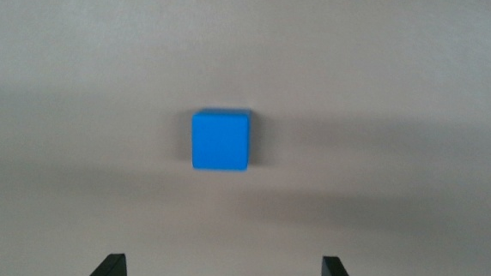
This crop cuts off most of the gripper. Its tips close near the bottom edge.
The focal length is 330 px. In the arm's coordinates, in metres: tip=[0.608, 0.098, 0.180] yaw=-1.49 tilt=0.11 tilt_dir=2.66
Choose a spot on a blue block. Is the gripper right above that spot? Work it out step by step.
Blue block: at (219, 129)
Spot straight below the gripper: (246, 166)
Offset right in the image: about -0.020 m
Offset up in the image: about 0.046 m
Image right, in the arm's axes = (cos(yaw), sin(yaw)) = (cos(-1.49), sin(-1.49)) = (0.081, -0.997)
Image up, in the arm's axes = (-sin(yaw), cos(yaw)) = (0.997, 0.081)
Move = offset right * image right + offset up * image up = -0.020 * (0.081, -0.997) + 0.046 * (0.997, 0.081) = (0.044, 0.024) m
Target = tip + move = (0.608, 0.098) + (0.044, 0.024) = (0.652, 0.122) m
Distance to move = sqrt(0.044^2 + 0.024^2) = 0.050 m
Lined up (within 0.02 m)? 0.050 >= 0.02, so no
